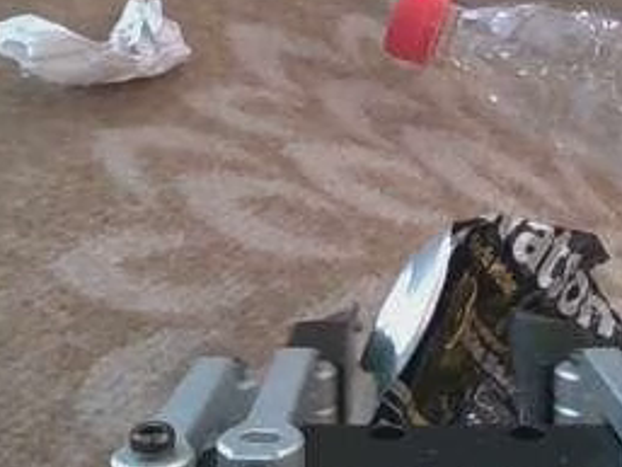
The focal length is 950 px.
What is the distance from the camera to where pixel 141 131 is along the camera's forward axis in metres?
0.335

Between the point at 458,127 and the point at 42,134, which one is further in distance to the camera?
the point at 458,127

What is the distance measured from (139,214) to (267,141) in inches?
2.51

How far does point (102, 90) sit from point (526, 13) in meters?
0.166

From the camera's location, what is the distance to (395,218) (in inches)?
13.02

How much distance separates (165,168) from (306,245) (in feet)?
0.181

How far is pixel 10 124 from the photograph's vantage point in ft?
1.058

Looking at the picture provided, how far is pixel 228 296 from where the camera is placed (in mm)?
287

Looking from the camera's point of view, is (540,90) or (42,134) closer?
(42,134)

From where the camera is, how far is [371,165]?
35.1 centimetres

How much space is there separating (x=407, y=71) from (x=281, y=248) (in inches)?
5.25

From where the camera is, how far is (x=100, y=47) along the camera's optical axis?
327 millimetres

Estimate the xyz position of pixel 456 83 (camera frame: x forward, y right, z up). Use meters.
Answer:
(0.408, 0.064, 0.066)

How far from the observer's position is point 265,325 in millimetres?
282

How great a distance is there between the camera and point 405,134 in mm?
371

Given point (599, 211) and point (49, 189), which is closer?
point (49, 189)

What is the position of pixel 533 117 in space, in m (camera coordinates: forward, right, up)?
(0.387, 0.093, 0.048)
